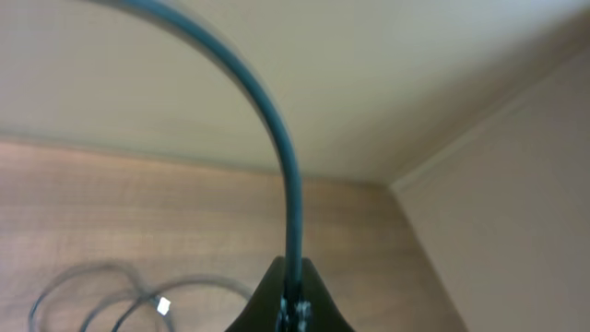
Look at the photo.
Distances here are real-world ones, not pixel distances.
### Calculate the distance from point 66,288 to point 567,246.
about 0.888 meters

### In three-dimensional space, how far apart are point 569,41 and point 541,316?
about 0.596 meters

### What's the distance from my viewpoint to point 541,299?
about 0.647 meters

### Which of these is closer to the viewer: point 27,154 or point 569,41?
point 27,154

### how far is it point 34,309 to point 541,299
about 0.895 meters

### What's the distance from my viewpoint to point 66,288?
about 0.351 meters

